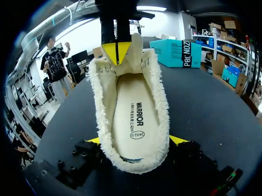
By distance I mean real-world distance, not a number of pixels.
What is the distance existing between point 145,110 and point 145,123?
2.2 centimetres

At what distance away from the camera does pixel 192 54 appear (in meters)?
0.320

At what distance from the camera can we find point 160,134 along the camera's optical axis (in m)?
0.075

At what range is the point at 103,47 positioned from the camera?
9.6 centimetres

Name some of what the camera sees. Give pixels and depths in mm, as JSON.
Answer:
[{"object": "tongue", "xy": [136, 46], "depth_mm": 120}, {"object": "printed insole", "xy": [137, 118], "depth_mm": 116}]

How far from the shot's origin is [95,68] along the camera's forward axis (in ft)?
0.320

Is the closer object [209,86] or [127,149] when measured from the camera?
[127,149]

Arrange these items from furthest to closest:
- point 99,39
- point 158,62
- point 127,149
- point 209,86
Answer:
point 99,39
point 158,62
point 209,86
point 127,149

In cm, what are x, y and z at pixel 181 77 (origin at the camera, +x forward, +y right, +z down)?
(26.9, 16.0, -9.5)

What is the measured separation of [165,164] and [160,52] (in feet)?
1.601

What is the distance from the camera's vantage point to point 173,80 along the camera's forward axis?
254 millimetres

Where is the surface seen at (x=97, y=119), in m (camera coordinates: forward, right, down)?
(0.083, -0.040, 0.016)

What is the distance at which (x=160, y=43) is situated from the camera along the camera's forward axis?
1.202 ft

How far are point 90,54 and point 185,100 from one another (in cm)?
326.7

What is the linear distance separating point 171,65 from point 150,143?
0.395m

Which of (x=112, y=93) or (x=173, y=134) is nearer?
(x=173, y=134)

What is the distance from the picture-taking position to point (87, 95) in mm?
246

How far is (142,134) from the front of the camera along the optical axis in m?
0.097
